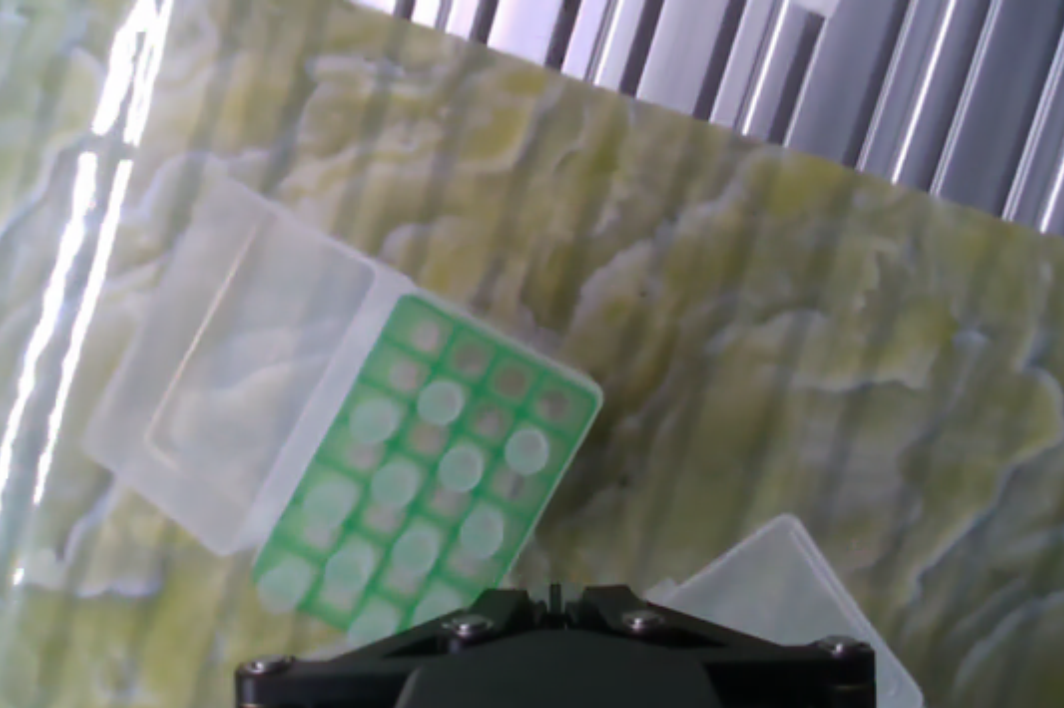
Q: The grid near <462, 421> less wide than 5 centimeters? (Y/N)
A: N.
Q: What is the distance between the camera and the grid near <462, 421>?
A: That's 328 millimeters.
